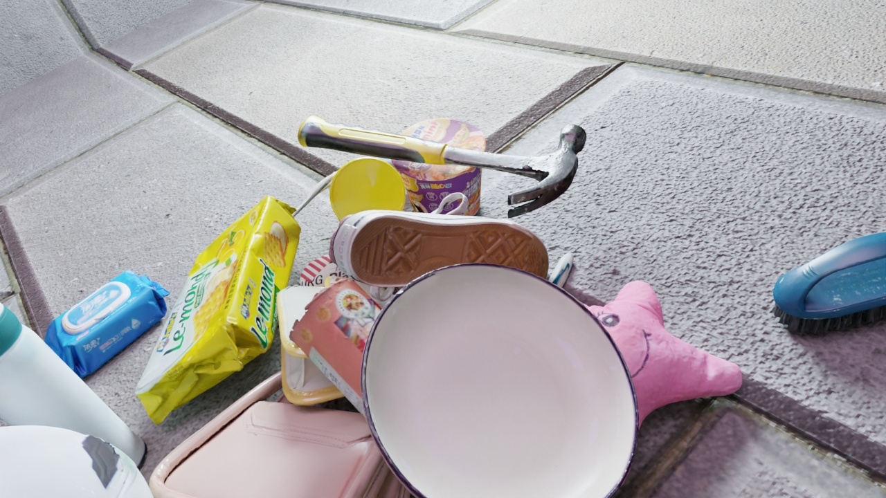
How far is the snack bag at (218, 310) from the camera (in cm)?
69.9
